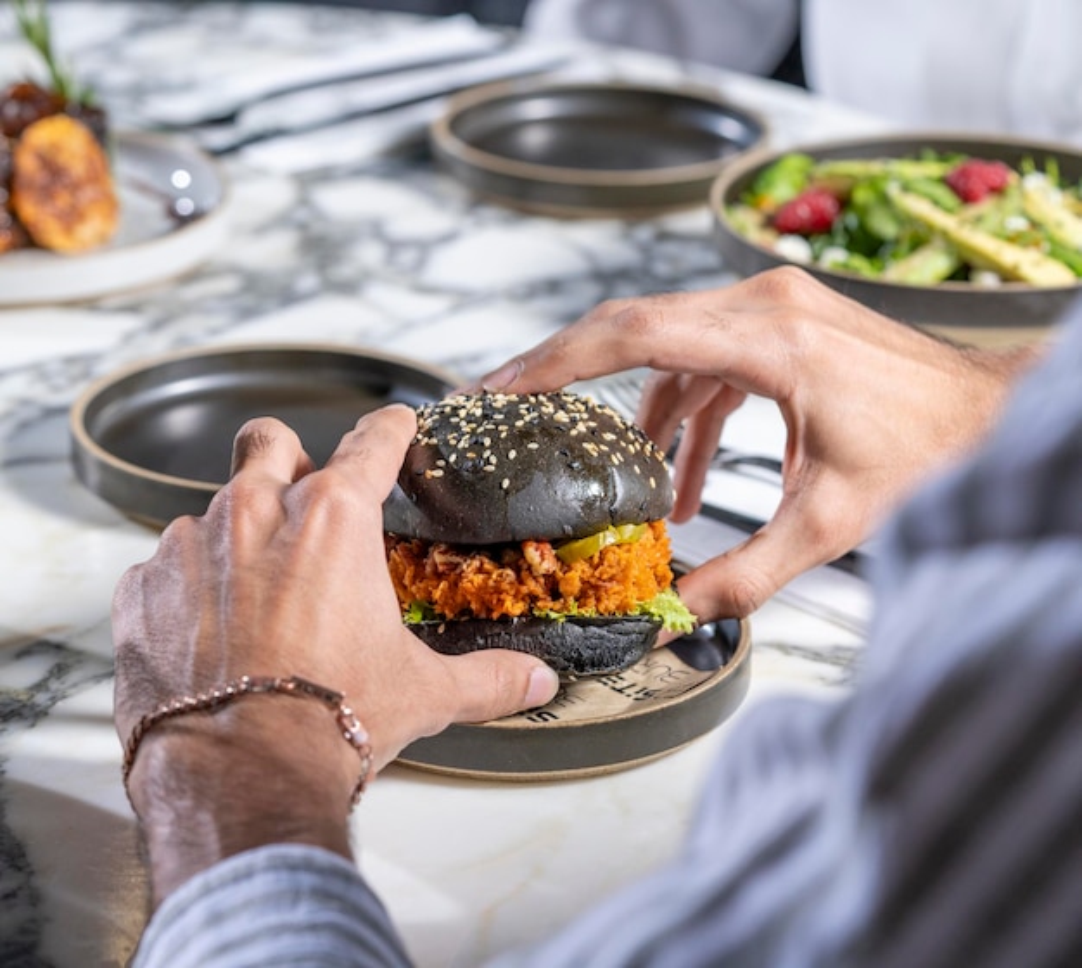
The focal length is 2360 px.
Query: Quick one: depth of the burger near <533, 531>?
Result: 76.9 centimeters.
Query: What depth does the camera see the surface at <1050, 529> at?
Result: 47.5 centimeters.
Query: What's farther from the viewpoint: the surface at <687, 329> or the surface at <875, 227>?
Result: The surface at <875, 227>.
Query: Range to the fried orange food item near <529, 576>?
Result: 77.5 centimeters.
Query: Can you tell if the surface at <709, 578> is more than 40 centimeters away from the camera?
Result: Yes.
